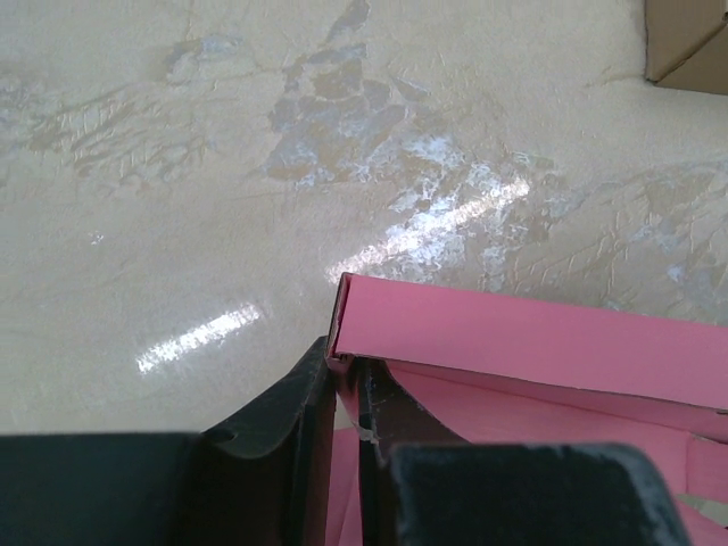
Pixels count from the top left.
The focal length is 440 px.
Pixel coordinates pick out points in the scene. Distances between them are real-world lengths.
the point at (627, 92) to the point at (157, 271) straight line = 27.4 centimeters
the point at (706, 88) distance from the point at (521, 370) = 24.1 centimeters
the point at (627, 92) range from camera = 24.6 centimeters
